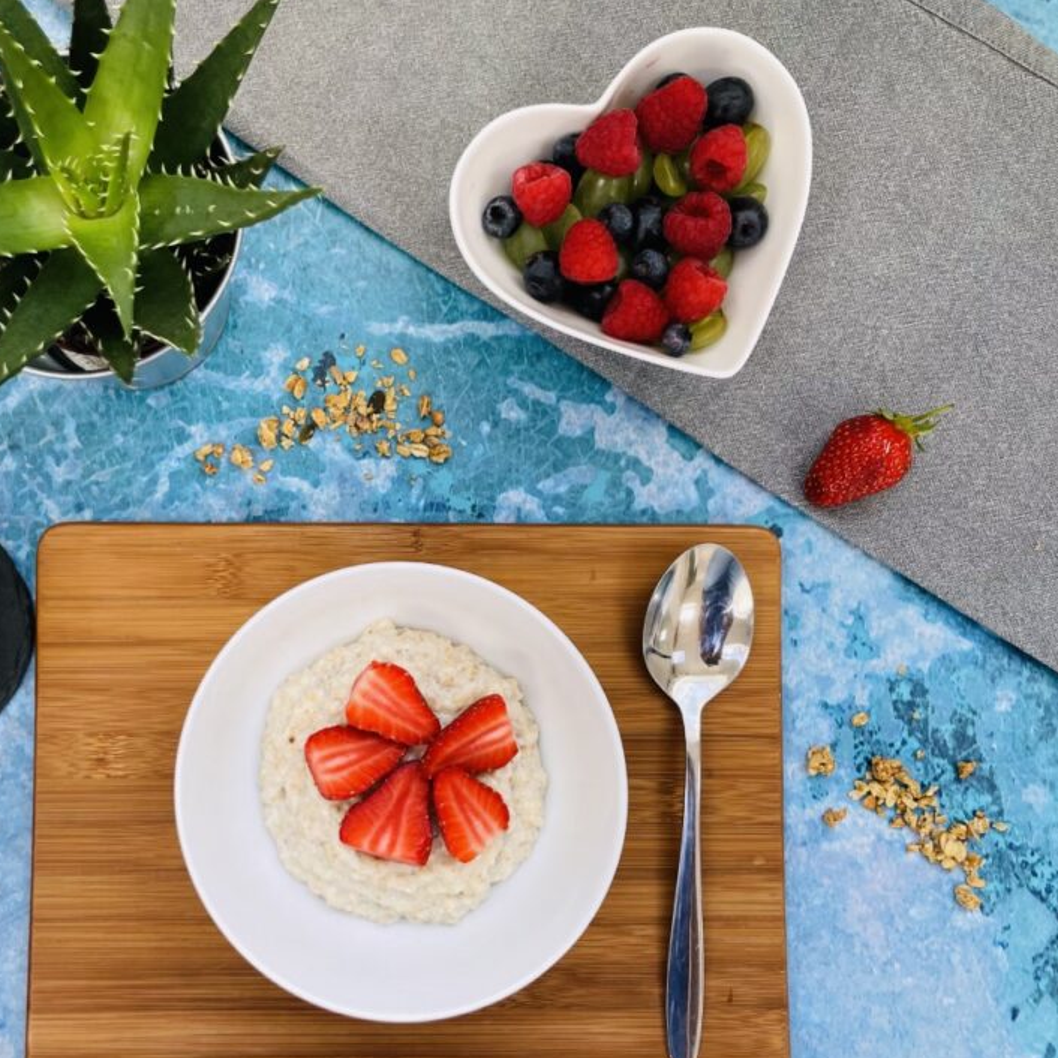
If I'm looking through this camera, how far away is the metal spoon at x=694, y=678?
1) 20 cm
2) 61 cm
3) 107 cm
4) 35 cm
2) 61 cm
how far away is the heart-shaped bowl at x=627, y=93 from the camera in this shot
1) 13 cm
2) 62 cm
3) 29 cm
2) 62 cm
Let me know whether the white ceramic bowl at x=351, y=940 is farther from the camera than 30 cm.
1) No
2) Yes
2) Yes
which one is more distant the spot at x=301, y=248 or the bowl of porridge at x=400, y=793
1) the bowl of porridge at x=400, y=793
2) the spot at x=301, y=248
2) the spot at x=301, y=248
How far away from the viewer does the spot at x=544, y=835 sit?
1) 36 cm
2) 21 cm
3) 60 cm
3) 60 cm
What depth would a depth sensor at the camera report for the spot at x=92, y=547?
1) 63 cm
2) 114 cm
1) 63 cm
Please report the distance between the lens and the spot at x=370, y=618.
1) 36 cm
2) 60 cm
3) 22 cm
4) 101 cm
2) 60 cm
